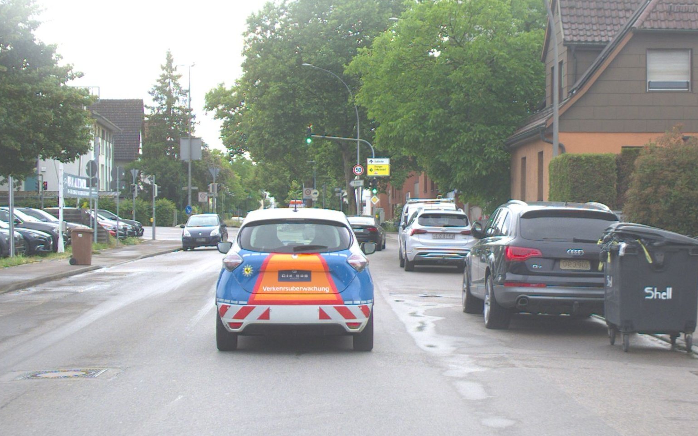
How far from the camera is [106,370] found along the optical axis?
15679 millimetres

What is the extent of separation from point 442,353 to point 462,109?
1422 inches

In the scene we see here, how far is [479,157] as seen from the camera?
51294 mm

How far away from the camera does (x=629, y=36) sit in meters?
45.2

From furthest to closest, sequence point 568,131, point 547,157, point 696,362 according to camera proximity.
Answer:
point 547,157 > point 568,131 > point 696,362

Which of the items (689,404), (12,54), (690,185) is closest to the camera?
(689,404)

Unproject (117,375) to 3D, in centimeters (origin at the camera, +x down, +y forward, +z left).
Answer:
(151, 1504, 224)

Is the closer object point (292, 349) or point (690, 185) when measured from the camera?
point (292, 349)

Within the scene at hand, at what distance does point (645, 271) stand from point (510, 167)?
33633 mm

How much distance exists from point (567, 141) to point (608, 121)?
1451 millimetres

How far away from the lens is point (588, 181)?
125 ft

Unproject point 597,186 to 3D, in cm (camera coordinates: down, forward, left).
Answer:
(-77, 3815, -606)

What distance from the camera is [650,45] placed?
42398 millimetres

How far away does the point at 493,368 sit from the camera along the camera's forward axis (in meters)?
15.6

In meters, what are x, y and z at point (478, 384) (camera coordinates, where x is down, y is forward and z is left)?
(1.52, 14.34, -1.19)

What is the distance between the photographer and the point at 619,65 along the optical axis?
42.3 m

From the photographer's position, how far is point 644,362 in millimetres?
17100

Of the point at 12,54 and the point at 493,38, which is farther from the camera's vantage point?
the point at 493,38

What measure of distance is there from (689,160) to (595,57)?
10.3 m

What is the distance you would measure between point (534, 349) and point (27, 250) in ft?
97.7

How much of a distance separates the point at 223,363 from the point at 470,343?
4.02m

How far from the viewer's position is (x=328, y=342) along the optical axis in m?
16.4

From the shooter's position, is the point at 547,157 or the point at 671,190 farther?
the point at 547,157
